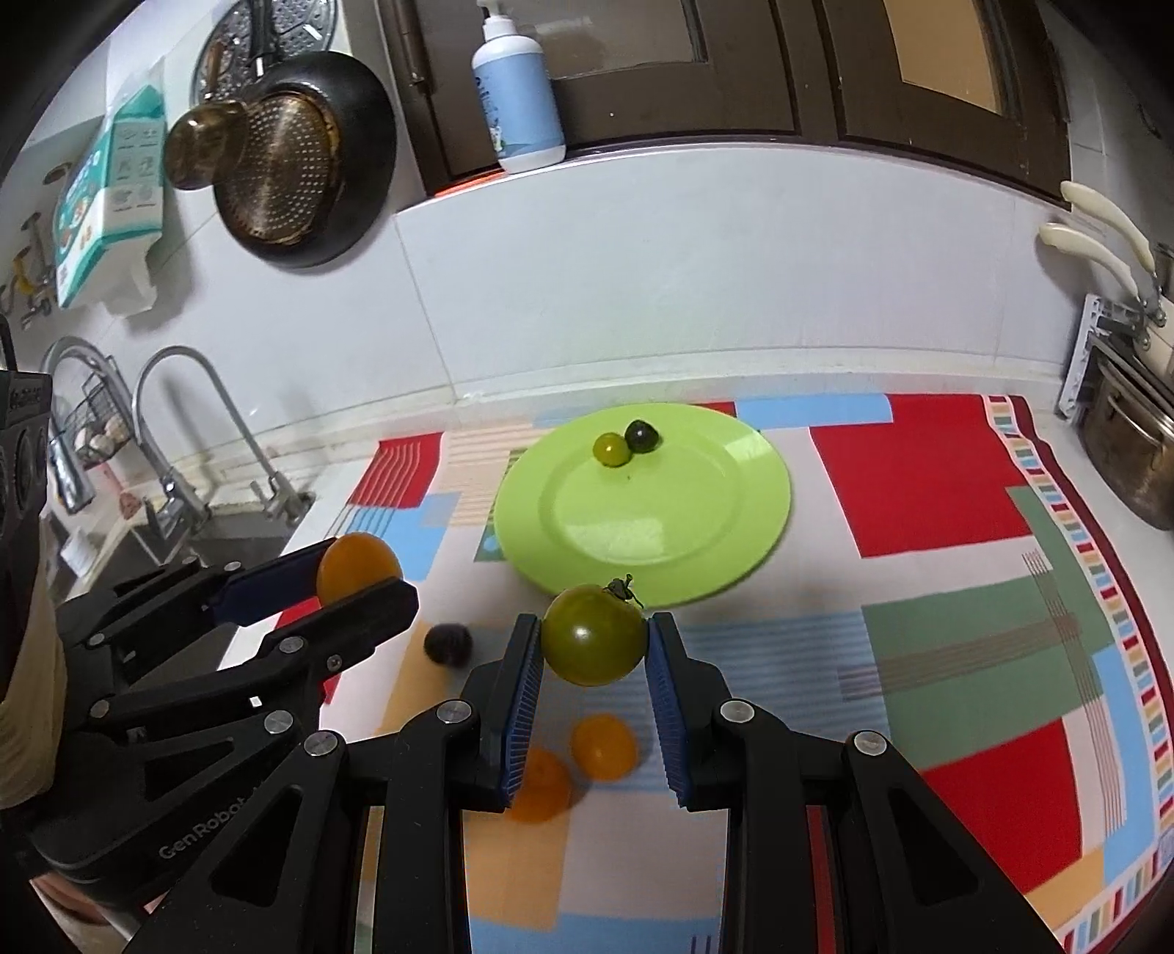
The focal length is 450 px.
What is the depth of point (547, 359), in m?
0.410
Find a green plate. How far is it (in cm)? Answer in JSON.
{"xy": [687, 518], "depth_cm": 31.6}
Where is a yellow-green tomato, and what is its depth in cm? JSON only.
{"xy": [593, 634], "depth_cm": 10.9}
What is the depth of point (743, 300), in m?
0.348
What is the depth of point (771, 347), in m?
0.374
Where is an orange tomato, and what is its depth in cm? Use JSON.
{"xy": [356, 561], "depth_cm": 13.9}
